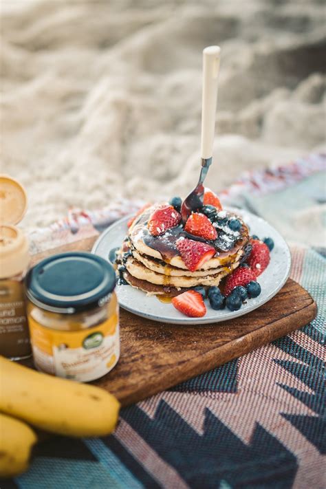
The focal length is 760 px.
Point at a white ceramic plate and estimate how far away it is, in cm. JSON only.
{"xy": [212, 315], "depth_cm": 68.0}
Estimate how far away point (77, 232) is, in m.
0.857
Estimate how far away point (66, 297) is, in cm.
56.9
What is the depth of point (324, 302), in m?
0.762
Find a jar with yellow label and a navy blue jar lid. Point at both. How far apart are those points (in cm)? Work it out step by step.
Jar with yellow label: at (73, 316), depth ≈ 57.3 cm
Navy blue jar lid: at (70, 282), depth ≈ 58.2 cm
Gap across the image ≈ 2.6 cm
Depth gap = 58.2 − 57.3 = 0.9 cm
Distance = √(gap across the image² + depth gap²) = √(2.6² + 0.9²) = 2.8 cm
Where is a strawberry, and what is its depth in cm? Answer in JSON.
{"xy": [194, 253], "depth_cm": 68.6}
